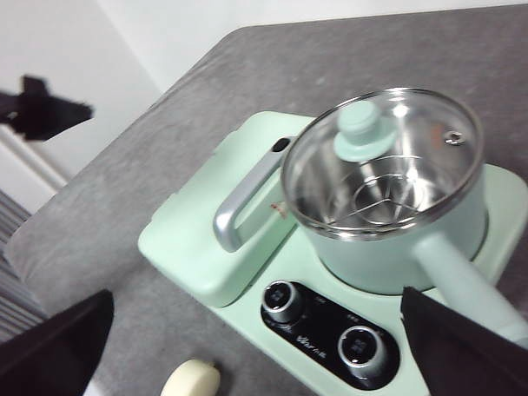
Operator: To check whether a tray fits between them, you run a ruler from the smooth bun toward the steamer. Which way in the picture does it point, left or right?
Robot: Right.
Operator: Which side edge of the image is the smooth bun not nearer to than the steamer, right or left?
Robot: Right.
